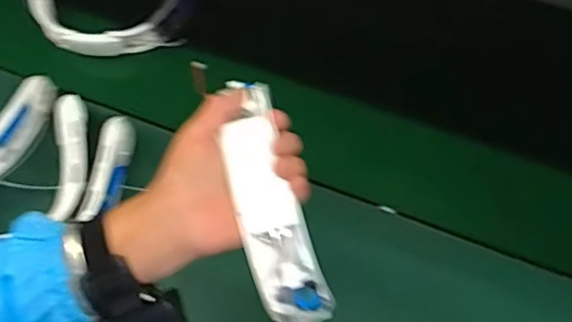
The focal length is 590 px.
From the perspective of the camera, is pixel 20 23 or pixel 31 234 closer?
pixel 31 234

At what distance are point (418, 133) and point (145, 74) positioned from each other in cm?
42.1

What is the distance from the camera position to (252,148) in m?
0.42

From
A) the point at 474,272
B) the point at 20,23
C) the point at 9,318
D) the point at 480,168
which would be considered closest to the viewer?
the point at 9,318

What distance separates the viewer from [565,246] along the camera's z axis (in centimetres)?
71.5

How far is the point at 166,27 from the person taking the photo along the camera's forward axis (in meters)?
0.84

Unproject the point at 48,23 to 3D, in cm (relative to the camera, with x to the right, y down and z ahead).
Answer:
(-33.8, -19.6, 84.1)

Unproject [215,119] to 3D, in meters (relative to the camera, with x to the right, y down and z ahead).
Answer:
(-0.051, -0.030, 0.431)

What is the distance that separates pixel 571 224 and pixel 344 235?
0.911 feet

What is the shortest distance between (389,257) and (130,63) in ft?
1.61

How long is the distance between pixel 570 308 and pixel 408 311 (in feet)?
0.60

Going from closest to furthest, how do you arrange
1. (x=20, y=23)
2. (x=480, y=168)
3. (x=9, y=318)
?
(x=9, y=318) → (x=480, y=168) → (x=20, y=23)

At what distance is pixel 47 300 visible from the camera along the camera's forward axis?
38.8 centimetres

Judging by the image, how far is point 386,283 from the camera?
0.68 meters

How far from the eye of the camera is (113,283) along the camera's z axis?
15.85 inches

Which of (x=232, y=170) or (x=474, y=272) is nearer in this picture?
(x=232, y=170)

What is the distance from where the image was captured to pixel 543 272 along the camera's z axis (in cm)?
68.8

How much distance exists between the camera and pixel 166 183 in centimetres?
40.5

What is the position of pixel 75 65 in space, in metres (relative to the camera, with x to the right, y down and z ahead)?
(-0.321, -0.146, 0.902)

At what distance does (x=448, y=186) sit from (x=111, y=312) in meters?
0.49

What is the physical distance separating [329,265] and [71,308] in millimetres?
348

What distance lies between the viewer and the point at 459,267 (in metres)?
0.68
